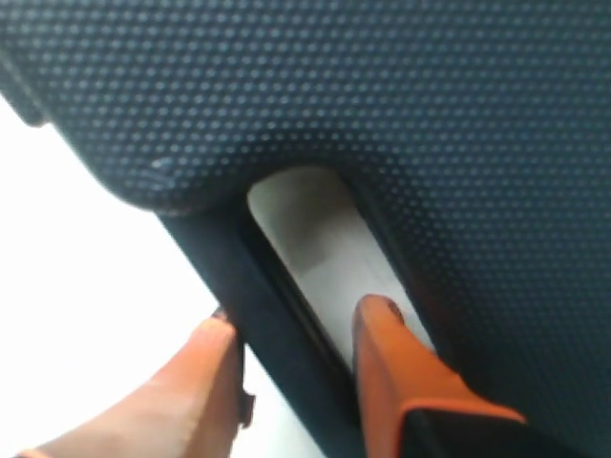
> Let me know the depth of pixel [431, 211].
Around 9.1 cm.
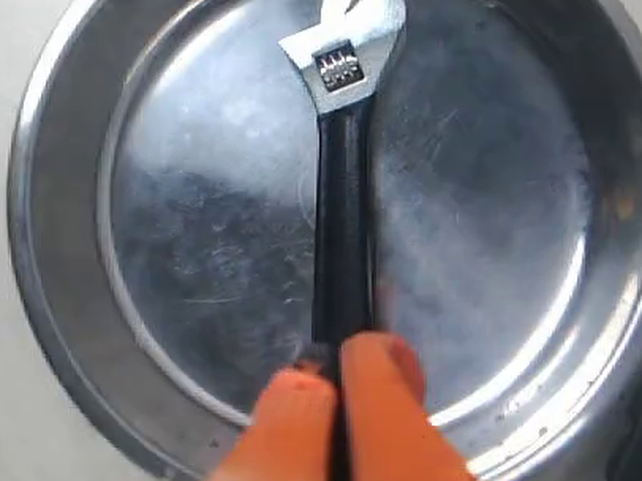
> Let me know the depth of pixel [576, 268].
Around 28.6 cm.
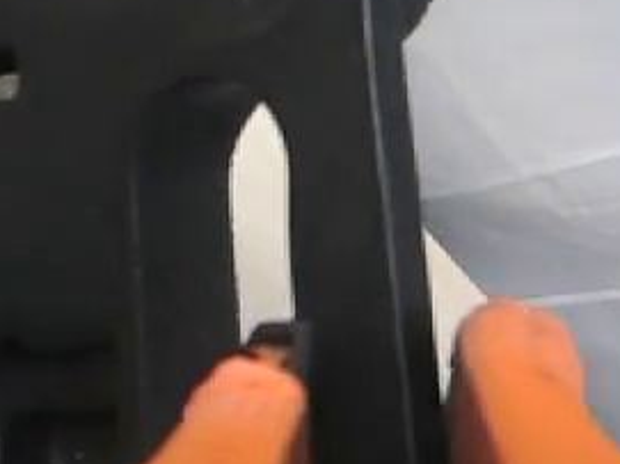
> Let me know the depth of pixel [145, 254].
Around 13.7 cm.
